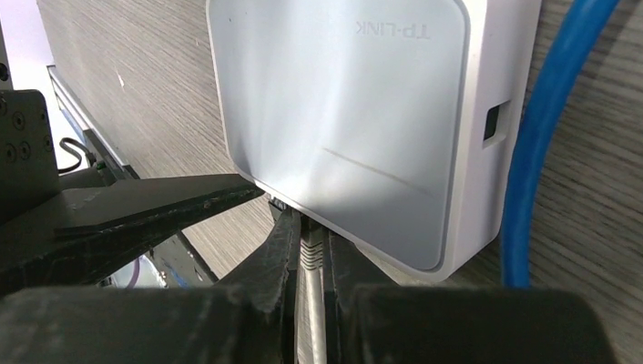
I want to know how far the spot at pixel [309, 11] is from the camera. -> Approximately 95 mm.
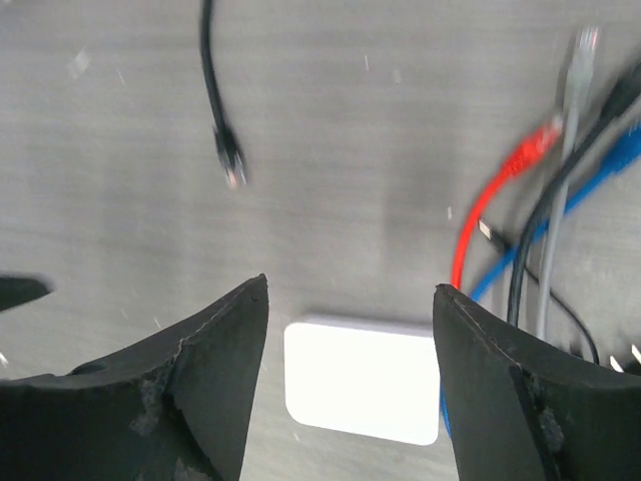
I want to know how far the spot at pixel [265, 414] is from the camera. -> Approximately 338 mm.
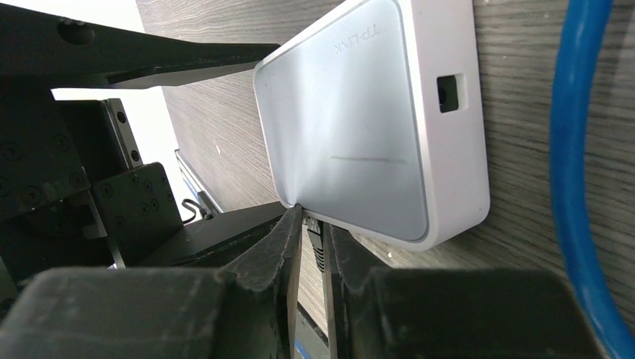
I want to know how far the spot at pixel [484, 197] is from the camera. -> Approximately 81 mm.
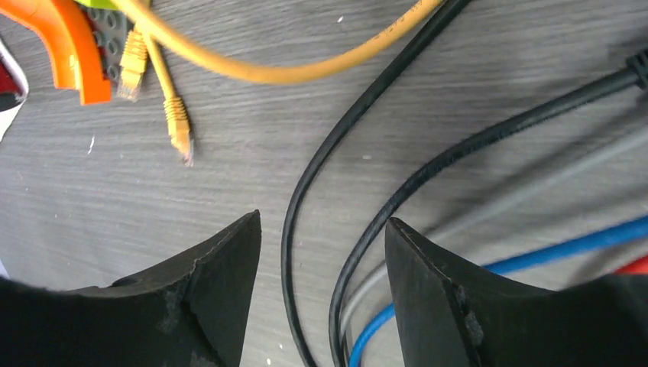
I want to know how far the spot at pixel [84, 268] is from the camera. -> Approximately 397 mm.
